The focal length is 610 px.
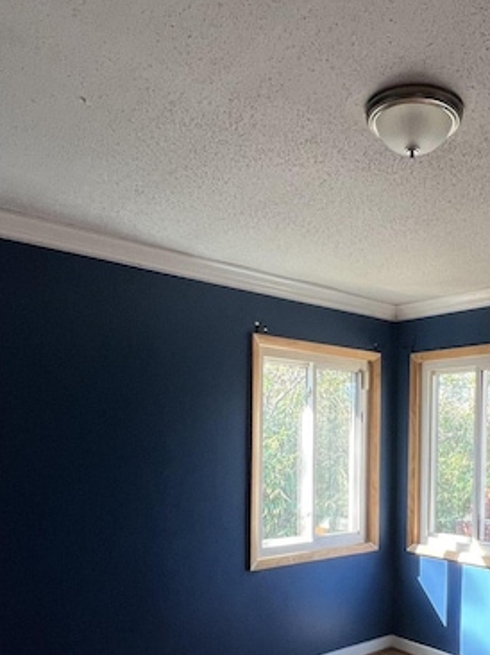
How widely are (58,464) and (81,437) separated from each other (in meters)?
0.17

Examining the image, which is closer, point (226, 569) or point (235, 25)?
point (235, 25)

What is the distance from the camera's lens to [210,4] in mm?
1604

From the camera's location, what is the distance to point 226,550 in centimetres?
343

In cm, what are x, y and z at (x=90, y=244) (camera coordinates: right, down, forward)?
(-70, -34, 330)

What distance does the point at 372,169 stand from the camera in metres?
2.30

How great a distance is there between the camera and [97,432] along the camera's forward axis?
3.16 m

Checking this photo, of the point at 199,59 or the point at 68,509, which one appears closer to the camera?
the point at 199,59

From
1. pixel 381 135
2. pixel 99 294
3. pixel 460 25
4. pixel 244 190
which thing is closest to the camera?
pixel 460 25

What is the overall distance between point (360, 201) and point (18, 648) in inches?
97.8

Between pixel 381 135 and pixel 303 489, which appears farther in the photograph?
pixel 303 489

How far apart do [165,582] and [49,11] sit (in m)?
2.54

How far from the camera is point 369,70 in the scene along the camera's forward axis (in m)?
1.76

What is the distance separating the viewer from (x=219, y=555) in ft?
11.2

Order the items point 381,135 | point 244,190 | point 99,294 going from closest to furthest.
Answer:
point 381,135
point 244,190
point 99,294

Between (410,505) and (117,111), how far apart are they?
10.0 feet

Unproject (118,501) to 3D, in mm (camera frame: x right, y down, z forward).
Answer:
(-629, 914, 3152)

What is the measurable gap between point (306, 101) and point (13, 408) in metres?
1.89

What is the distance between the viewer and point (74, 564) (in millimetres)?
2970

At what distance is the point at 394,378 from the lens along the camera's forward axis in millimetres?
4374

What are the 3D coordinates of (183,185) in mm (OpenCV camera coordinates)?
(-205, -502, 2633)

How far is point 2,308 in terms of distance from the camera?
10.0 ft

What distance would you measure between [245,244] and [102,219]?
0.66 metres
